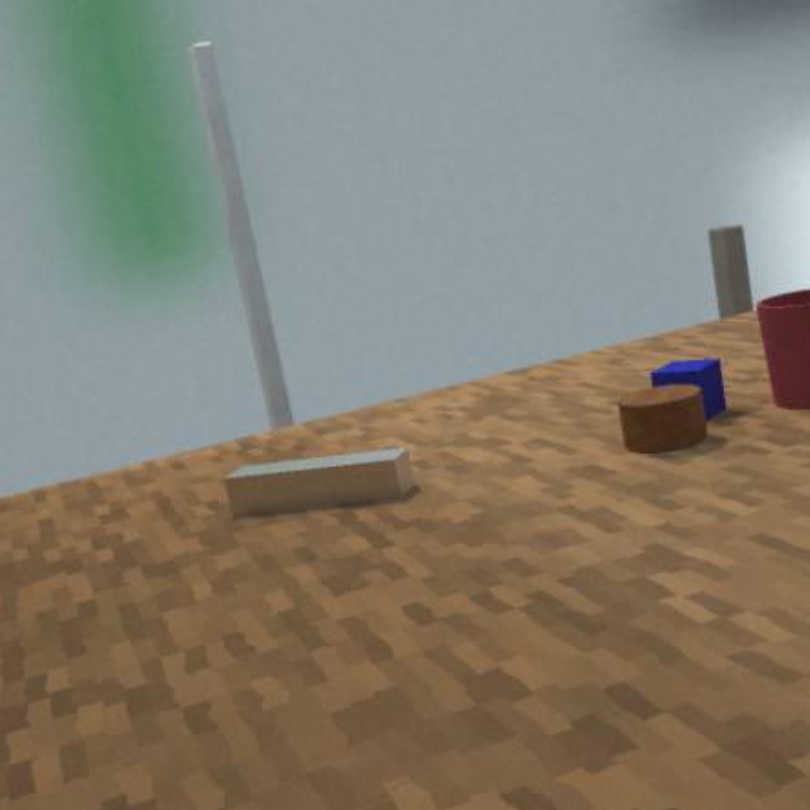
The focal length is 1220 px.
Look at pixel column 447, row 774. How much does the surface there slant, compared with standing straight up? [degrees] 90
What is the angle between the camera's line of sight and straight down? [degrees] 80
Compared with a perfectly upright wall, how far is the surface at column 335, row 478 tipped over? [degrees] 0
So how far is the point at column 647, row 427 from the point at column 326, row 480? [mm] 181
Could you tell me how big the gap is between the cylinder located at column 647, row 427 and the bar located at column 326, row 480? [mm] 121
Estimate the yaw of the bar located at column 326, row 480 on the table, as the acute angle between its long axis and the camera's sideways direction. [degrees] 18
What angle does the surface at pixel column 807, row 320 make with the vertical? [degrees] 3
